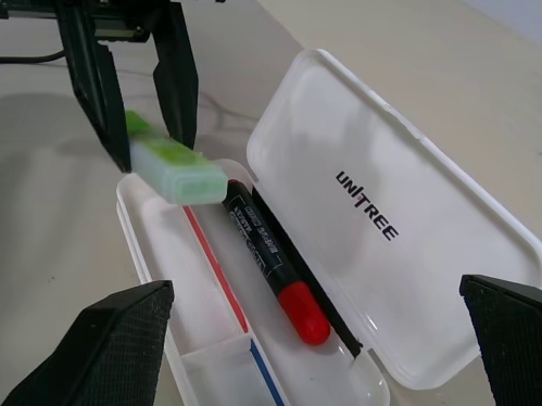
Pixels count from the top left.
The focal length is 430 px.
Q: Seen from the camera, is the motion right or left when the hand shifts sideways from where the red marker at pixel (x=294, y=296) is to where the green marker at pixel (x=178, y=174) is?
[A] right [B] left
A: B
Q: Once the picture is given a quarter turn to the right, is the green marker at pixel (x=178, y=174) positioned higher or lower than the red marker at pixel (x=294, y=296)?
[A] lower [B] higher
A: B
